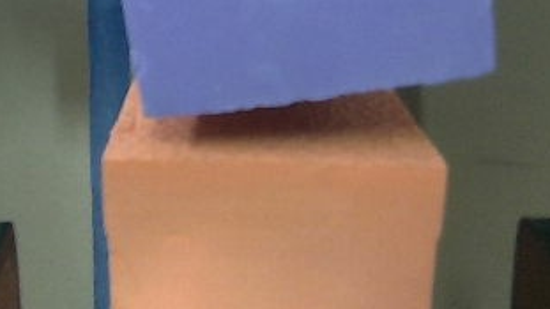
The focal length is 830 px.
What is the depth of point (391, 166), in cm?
13.3
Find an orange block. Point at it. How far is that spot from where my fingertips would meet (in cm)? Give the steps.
Where the fingertips would meet: at (264, 238), depth: about 15.9 cm
Orange block: at (275, 230), depth: about 13.7 cm
Ahead = object depth - fingertip depth = 13.7 - 15.9 = -2.2 cm
Right of the fingertips: about 0.0 cm
Down from the fingertips: about -0.7 cm
Total distance = sqrt(ahead^2 + right^2 + down^2) = sqrt((-2.2)^2 + 0.0^2 + (-0.7)^2) = 2.3 cm
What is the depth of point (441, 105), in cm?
19.8
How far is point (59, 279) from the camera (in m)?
0.209
